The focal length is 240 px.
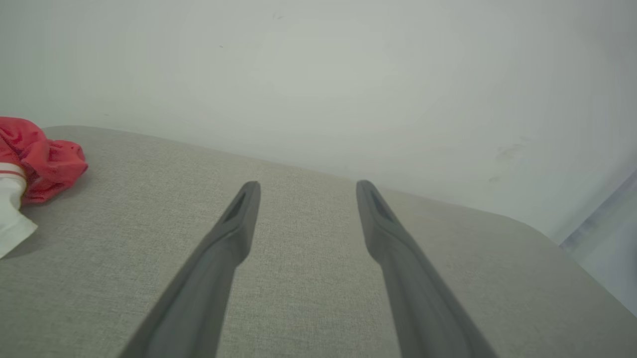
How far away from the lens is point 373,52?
0.56 m

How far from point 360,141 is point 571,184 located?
2.517 feet

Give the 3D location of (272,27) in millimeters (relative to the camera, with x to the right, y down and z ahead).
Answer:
(-95, -314, 520)

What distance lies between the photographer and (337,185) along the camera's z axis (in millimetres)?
458

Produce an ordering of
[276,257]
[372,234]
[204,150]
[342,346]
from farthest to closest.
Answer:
[204,150]
[276,257]
[342,346]
[372,234]

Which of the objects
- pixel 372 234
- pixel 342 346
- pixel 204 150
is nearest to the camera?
pixel 372 234

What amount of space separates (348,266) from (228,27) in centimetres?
53.4

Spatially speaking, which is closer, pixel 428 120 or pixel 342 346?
pixel 342 346

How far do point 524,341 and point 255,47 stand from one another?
670mm

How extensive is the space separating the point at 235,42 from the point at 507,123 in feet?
2.44

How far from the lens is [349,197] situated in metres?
0.43

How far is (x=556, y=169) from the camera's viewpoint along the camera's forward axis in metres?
0.75

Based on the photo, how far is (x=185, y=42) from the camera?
52.3 centimetres

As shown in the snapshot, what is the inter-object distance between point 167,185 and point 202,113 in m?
0.33

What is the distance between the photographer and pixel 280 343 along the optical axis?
8.01 inches

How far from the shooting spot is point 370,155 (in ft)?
2.25

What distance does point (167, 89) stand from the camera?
57.1 cm

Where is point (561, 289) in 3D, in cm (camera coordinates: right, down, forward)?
(40.6, 19.5, 37.5)

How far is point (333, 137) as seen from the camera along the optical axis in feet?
2.15

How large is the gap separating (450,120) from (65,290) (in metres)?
0.77

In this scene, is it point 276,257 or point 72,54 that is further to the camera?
point 72,54

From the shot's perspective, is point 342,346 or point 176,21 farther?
point 176,21

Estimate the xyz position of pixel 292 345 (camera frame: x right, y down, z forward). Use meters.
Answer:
(-0.020, 0.149, 0.205)
